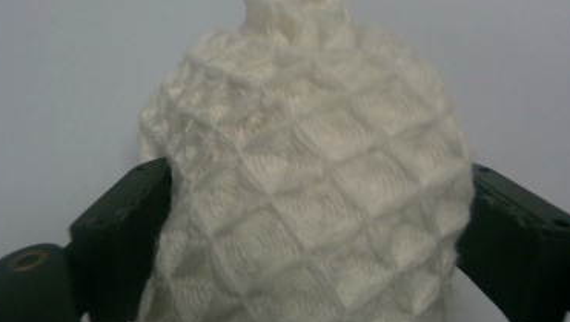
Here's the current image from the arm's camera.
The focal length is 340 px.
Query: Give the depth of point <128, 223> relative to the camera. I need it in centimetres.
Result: 6.5
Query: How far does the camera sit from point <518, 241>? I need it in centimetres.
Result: 6.9
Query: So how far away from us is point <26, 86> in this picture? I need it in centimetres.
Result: 14.1
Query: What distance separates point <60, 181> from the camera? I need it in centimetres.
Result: 12.4
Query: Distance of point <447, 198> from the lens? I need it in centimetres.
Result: 6.7
